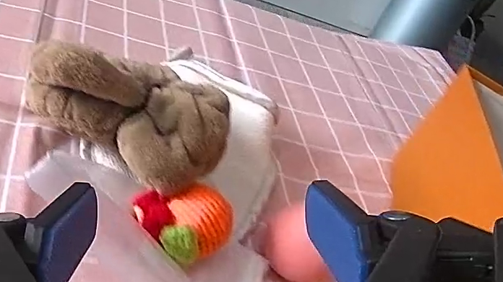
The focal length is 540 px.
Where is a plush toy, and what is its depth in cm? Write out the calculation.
Pixel: (190, 222)
Endpoints: (157, 241), (214, 189)
Span in the image = √((214 - 157)² + (241 - 189)²) = 77 px
True span ≈ 4.2 cm
Distance = focal length × true span / span in the image = 540 × 4.2 / 77 = 29.5 cm
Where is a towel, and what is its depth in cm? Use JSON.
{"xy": [242, 177], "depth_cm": 36.0}
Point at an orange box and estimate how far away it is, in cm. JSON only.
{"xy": [479, 161], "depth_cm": 31.5}
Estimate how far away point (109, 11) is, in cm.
48.8
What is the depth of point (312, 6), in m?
1.751
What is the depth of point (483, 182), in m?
0.298
